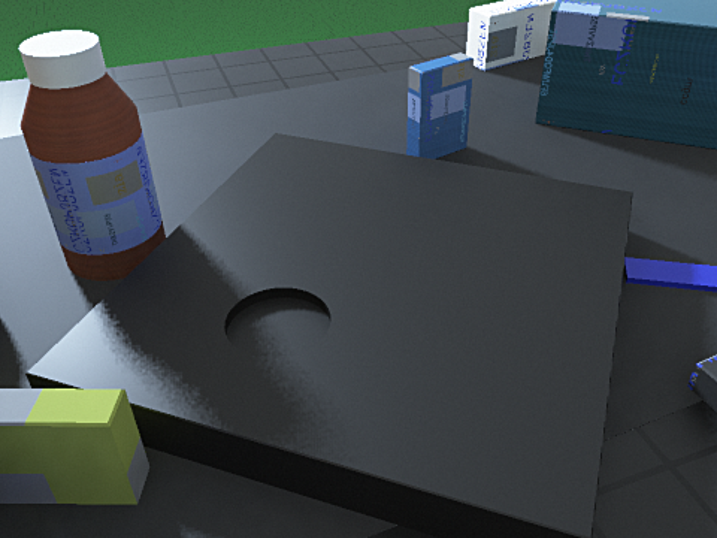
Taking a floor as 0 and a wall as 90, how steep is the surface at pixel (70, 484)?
Approximately 90 deg
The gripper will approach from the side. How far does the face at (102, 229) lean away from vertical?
Approximately 0 deg
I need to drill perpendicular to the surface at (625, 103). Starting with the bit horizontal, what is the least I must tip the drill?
Approximately 0 deg
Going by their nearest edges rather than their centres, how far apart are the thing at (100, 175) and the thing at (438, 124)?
Approximately 14.9 cm
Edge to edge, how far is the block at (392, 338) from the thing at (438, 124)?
Approximately 2.8 cm
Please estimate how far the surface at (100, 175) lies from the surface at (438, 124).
Approximately 19.2 cm
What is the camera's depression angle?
Approximately 37 deg
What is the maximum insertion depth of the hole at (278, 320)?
Approximately 0.5 cm
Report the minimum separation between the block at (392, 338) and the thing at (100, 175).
Approximately 1.4 cm
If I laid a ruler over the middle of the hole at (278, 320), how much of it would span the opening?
Approximately 4.1 cm
